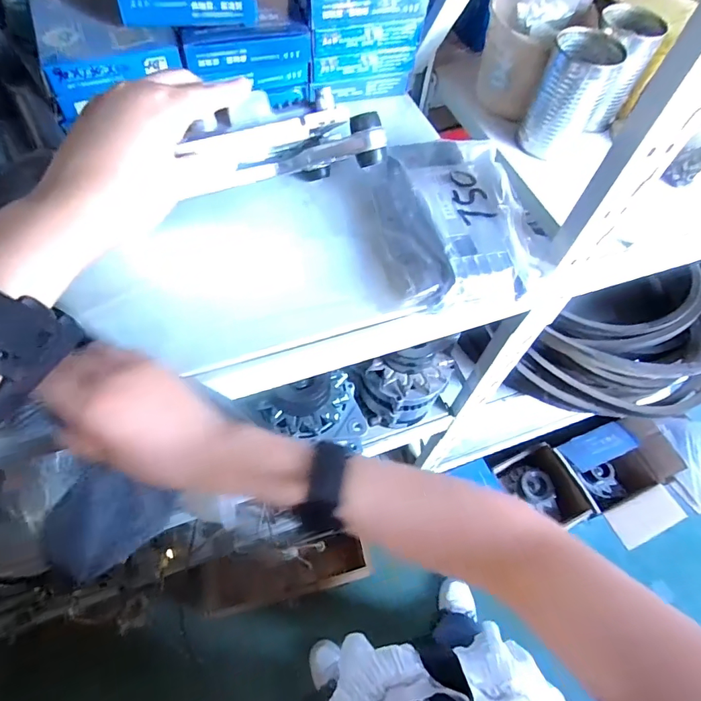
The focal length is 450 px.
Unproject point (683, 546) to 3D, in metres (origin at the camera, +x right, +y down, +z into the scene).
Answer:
(1.014, 0.596, 1.379)

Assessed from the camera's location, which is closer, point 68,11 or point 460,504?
point 460,504

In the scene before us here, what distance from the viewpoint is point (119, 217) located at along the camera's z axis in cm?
24.0

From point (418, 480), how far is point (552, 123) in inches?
17.60

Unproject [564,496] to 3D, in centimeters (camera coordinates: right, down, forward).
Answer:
(59.4, 40.6, 126.0)

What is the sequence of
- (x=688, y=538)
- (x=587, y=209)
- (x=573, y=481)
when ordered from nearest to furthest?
(x=587, y=209), (x=573, y=481), (x=688, y=538)

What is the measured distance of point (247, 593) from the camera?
111.3cm

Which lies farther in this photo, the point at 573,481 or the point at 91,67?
the point at 573,481

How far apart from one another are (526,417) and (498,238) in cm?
105.9

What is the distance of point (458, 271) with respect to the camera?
0.400 meters

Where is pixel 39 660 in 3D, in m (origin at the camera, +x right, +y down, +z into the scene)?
(-0.597, 0.595, 0.870)

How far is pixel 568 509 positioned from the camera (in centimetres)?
125.8

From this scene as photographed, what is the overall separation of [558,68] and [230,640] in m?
1.251

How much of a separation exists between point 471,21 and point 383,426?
1.968ft

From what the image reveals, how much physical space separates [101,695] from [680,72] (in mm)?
1218

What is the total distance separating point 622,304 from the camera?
87.6cm

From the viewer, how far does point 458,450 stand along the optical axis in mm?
1097

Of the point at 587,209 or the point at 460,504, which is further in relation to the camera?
the point at 587,209

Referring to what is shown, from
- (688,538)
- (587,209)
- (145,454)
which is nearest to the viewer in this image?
(145,454)

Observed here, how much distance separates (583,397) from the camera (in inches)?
28.23

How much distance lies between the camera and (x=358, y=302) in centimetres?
42.8

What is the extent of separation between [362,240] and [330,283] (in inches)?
2.16

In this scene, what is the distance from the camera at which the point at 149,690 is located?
0.922 m
